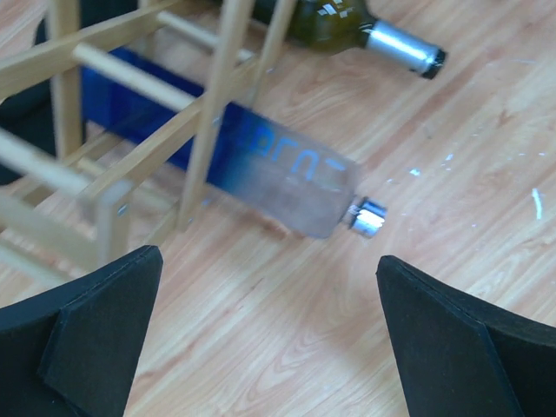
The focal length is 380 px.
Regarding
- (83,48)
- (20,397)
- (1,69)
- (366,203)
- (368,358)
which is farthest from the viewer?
(368,358)

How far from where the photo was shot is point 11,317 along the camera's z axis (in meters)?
0.08

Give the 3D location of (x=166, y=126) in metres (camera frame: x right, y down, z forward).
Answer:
(-0.069, -0.050, 0.229)

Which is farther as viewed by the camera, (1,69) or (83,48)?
(83,48)

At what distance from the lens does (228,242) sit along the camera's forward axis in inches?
16.21

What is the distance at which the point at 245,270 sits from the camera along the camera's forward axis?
40.9cm

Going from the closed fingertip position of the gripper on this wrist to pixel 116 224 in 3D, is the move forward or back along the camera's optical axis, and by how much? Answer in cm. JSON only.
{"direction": "forward", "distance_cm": 4.1}

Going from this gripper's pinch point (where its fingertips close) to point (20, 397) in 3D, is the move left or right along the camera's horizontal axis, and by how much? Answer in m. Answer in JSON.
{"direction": "left", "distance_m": 0.044}

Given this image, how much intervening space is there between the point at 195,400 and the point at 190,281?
12.8 centimetres

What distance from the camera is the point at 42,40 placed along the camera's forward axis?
0.41 meters

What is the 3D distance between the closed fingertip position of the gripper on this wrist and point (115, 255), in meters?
0.10

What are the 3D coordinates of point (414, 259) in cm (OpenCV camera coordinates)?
(14.8, 5.5, 40.8)

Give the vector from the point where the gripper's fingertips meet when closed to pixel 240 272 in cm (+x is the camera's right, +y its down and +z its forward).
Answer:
(-3.8, 5.0, 26.0)

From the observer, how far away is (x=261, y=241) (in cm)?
41.1

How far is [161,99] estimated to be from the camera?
25.6cm

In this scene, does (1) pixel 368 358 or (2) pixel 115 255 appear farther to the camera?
(1) pixel 368 358

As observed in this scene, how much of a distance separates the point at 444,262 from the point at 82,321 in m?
0.39

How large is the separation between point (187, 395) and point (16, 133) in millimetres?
343

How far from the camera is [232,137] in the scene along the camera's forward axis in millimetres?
342

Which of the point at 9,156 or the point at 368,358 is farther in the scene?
the point at 368,358

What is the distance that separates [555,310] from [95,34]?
20.06 inches

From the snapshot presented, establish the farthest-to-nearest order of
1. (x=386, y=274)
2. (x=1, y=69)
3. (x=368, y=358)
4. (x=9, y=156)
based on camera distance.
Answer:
1. (x=368, y=358)
2. (x=1, y=69)
3. (x=9, y=156)
4. (x=386, y=274)

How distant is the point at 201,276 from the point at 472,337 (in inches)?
14.03

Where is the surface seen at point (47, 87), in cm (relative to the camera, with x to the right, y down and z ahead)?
(-25.5, -13.4, 40.6)

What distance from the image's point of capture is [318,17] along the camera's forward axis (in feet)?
1.07

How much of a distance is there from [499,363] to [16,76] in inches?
10.97

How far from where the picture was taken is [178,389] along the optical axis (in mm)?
401
